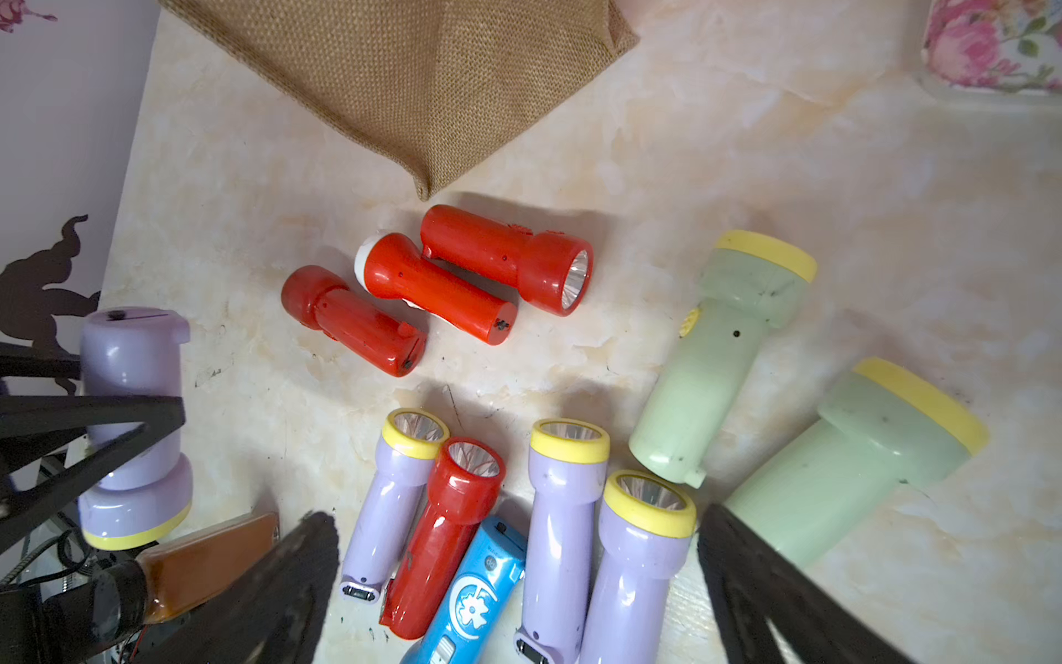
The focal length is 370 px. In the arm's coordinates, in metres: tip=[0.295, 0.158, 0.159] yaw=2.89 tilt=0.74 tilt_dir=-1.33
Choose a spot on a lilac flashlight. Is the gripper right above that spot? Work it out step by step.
Lilac flashlight: at (569, 444)
Going straight down, the gripper lands at: (605, 455)
Error right in the image ~ -0.017 m
Error up in the image ~ 0.006 m
Image right, in the arm's axes = (cos(yaw), sin(yaw)) = (cos(2.89), sin(2.89)) = (-0.969, 0.249)
Image up, in the arm's axes = (-sin(yaw), cos(yaw)) = (-0.249, -0.969)
Move = error right * image right + error up * image up = -0.017 * (-0.969, 0.249) + 0.006 * (-0.249, -0.969) = (0.015, -0.010) m
New position = tip + move = (0.295, 0.158) + (0.015, -0.010) = (0.310, 0.148) m
Length of the move = sqrt(0.015**2 + (-0.010)**2) = 0.018 m
Lined up (within 0.02 m)? 0.018 < 0.02, so yes
